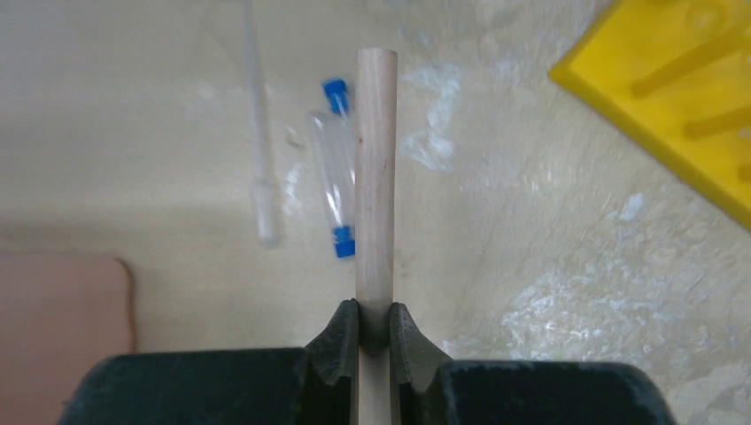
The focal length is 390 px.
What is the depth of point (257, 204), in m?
0.232
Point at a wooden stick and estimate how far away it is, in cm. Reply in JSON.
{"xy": [376, 59], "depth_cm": 11.8}
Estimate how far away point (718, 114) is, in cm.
18.0
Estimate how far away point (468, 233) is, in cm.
21.5
